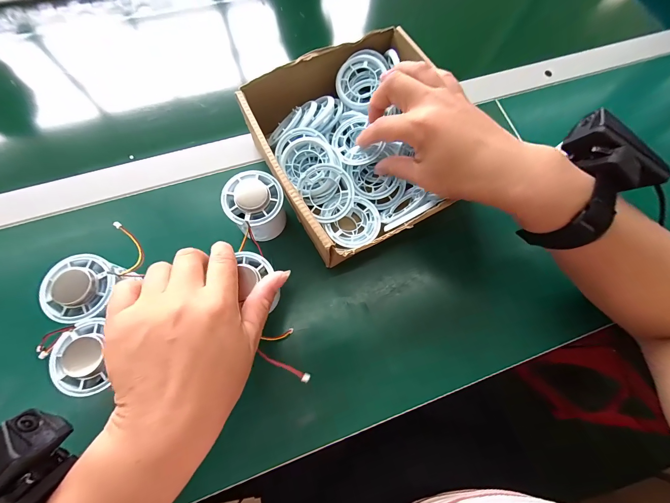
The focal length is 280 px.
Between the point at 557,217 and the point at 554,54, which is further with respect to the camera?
the point at 554,54

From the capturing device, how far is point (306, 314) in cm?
28.7

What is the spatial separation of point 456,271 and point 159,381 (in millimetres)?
299

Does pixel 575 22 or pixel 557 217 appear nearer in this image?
pixel 557 217

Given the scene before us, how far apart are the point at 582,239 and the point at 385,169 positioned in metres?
0.169

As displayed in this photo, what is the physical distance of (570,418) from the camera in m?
0.841

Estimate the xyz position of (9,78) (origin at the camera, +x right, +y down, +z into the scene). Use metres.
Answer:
(-0.954, -0.506, 0.835)

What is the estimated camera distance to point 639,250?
0.728 feet

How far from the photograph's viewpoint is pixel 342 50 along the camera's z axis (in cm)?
30.3

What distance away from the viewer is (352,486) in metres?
0.364

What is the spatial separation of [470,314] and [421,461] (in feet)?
0.887

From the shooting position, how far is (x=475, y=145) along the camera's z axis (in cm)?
21.0

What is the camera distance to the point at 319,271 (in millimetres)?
301

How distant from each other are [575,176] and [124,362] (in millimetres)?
324

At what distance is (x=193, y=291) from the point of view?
187 mm

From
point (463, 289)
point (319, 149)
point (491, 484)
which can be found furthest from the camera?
point (491, 484)

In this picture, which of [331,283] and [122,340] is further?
[331,283]

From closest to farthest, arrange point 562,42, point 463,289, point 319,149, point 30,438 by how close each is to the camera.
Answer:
point 30,438 → point 319,149 → point 463,289 → point 562,42

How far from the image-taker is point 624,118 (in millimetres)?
530

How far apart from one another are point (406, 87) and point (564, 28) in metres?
0.760

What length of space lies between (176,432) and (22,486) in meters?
0.084

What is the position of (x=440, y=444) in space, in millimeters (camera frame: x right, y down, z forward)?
(166, 305, 450)

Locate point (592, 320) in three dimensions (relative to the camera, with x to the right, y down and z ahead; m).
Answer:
(0.252, 0.067, 0.279)
